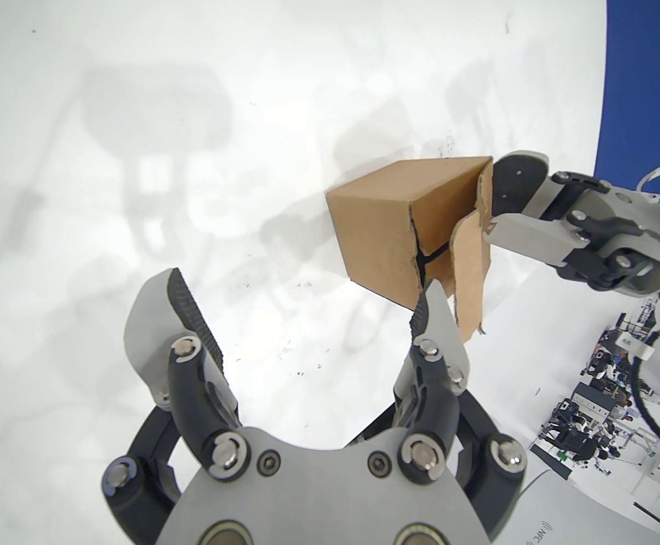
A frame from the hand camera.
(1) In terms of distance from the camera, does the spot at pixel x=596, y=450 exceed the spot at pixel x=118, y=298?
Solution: Yes.
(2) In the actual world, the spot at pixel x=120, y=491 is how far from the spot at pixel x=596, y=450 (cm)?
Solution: 676.0 centimeters.
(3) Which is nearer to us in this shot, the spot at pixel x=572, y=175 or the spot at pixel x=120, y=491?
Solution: The spot at pixel x=120, y=491.
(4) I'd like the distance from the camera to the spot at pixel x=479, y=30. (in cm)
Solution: 22.9 centimeters.
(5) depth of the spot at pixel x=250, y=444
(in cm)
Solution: 6.0 centimeters.
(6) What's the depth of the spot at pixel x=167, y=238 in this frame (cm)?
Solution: 15.4 centimeters.
